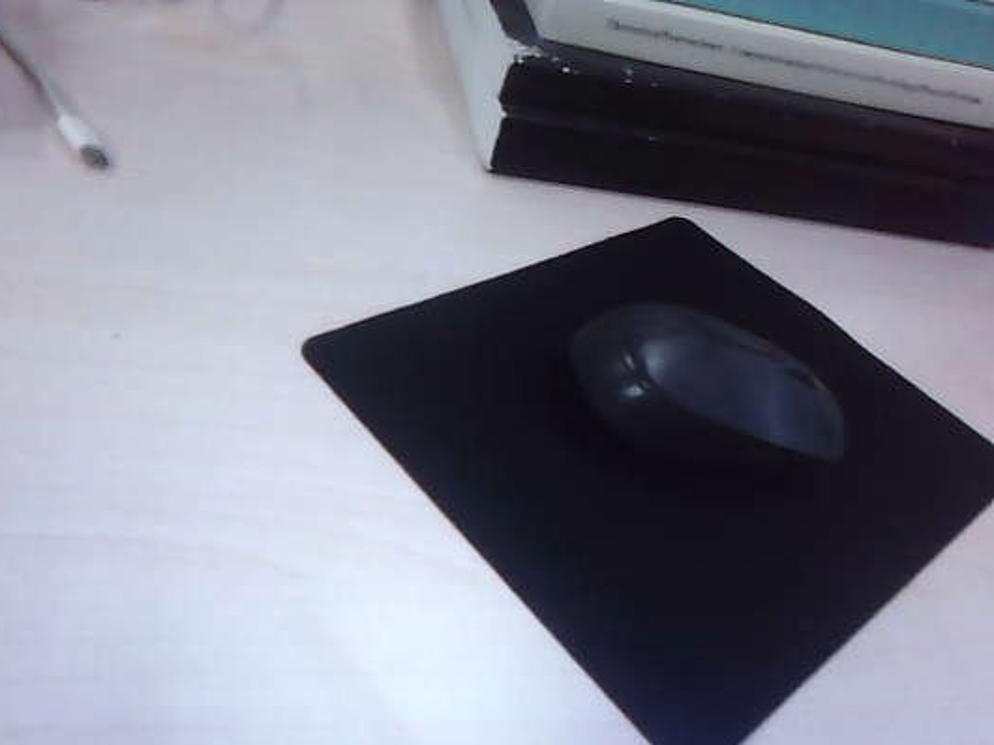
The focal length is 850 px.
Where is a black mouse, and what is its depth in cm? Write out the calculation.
Position in the image: (696, 389)
Endpoints: (570, 355), (843, 423)
Apparent span = √((843 − 570)² + (423 − 355)²) = 281 px
Real span ≈ 9.5 cm
Distance = focal length × real span ÷ apparent span = 850 × 9.5 ÷ 281 = 28.7 cm
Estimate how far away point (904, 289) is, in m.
0.40
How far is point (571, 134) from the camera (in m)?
0.39
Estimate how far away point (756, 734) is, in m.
0.23
